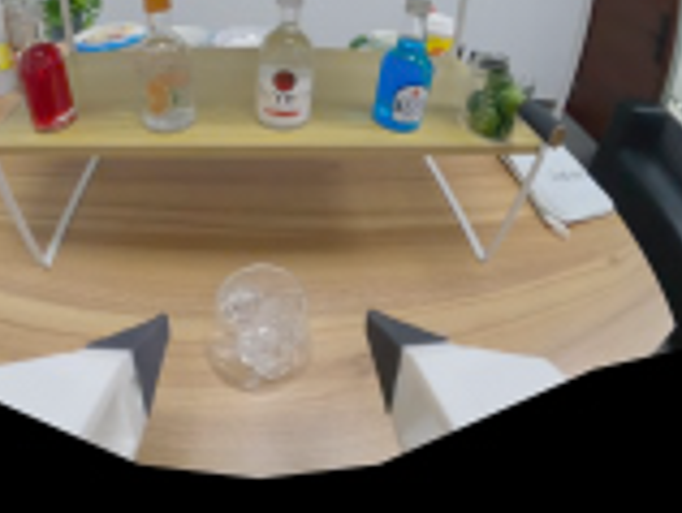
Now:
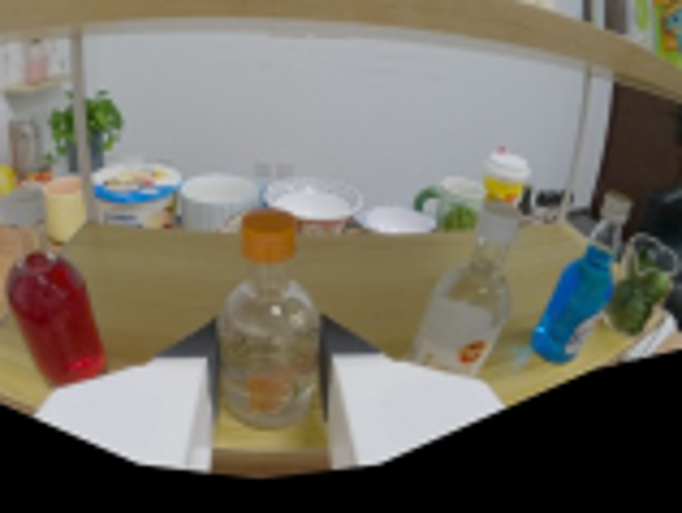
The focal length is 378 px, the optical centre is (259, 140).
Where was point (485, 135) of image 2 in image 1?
[456, 12]
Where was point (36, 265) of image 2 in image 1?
[37, 45]
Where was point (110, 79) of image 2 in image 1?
out of view
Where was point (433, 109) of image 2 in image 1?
out of view
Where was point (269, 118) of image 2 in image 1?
out of view
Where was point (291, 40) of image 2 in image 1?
out of view
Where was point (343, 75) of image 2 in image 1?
out of view
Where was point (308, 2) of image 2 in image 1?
out of view
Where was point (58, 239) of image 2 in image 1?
hidden
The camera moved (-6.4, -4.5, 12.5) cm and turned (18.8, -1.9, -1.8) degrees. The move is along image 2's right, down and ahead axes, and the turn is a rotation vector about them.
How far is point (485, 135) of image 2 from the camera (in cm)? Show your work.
In image 1: (456, 12)
Lens distortion: too large to triangulate
Depth by eye ≈ 195.9 cm
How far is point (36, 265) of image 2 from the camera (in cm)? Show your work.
In image 1: (37, 45)
Lens distortion: too large to triangulate
Depth by eye ≈ 12.7 cm
